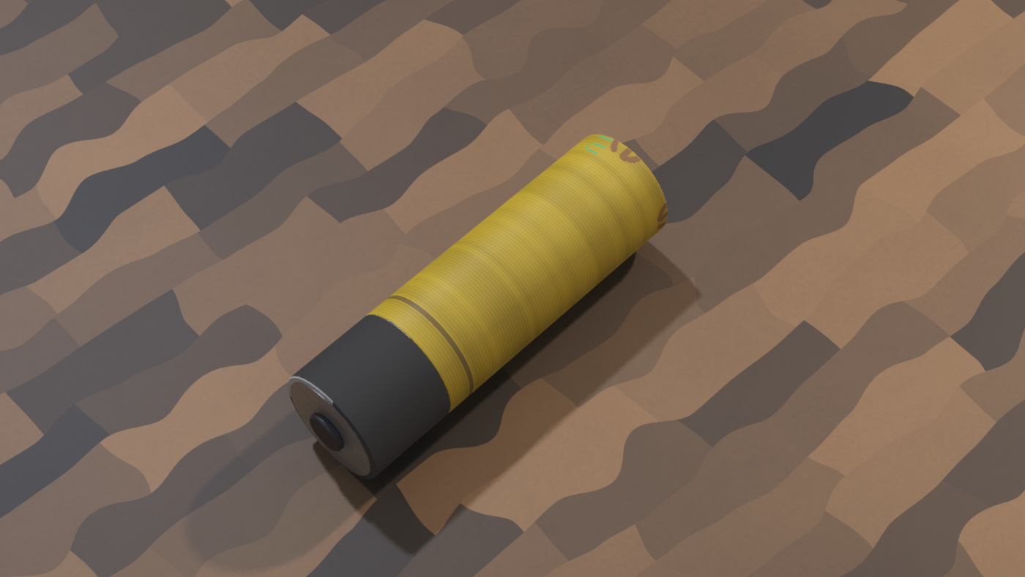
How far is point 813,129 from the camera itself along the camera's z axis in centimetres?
33.0

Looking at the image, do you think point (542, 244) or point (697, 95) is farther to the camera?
point (697, 95)

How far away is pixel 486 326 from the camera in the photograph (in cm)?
28.4

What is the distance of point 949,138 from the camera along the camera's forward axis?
329 mm

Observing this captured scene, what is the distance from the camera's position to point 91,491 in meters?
0.287

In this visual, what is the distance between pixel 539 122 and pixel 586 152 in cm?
3.2

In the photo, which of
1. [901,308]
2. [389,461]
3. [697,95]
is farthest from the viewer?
[697,95]

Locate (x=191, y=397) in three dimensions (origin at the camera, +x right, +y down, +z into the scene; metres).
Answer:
(-0.054, 0.019, 0.297)

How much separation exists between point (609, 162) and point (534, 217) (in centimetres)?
1.7

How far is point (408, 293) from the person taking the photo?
28.6 cm

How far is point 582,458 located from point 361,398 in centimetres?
4.0

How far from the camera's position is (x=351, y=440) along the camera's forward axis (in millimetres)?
277

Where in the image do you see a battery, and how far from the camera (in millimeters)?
(477, 305), 284 millimeters

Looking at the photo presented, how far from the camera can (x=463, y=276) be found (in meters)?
0.286

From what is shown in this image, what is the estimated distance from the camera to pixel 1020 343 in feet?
0.993

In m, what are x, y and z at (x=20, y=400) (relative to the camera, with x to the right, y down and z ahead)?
(-0.083, 0.019, 0.297)

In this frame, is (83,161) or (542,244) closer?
(542,244)
